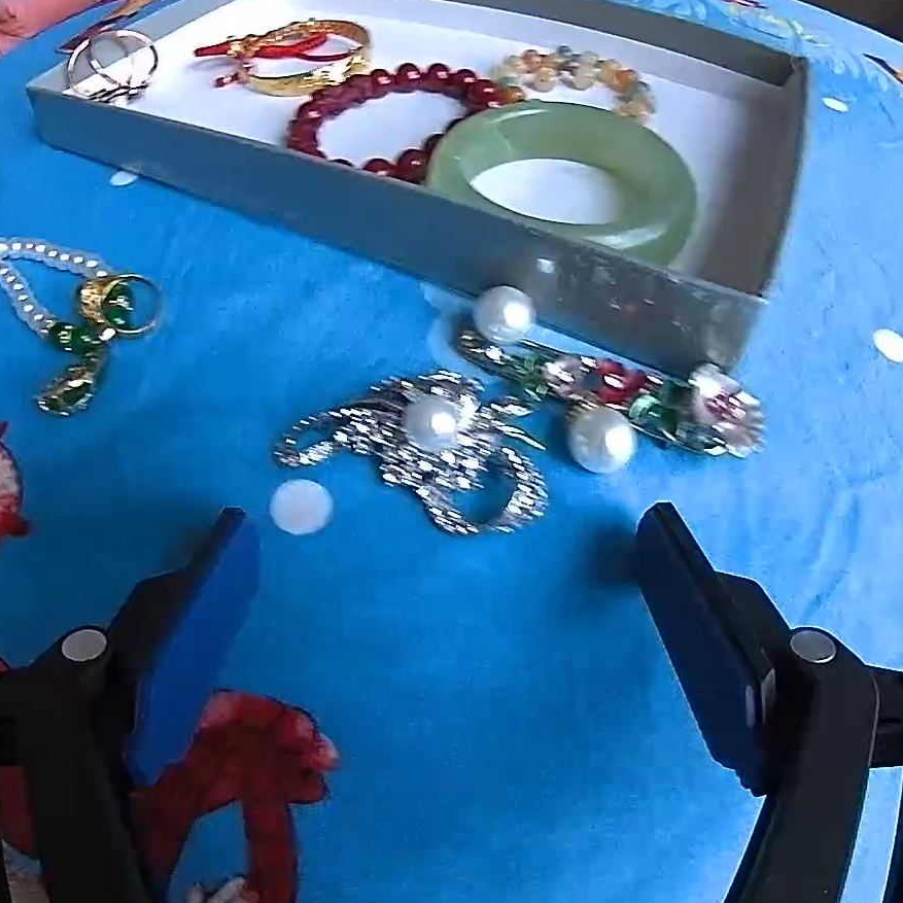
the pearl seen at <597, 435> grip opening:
1.4 cm
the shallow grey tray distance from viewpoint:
13.8 cm
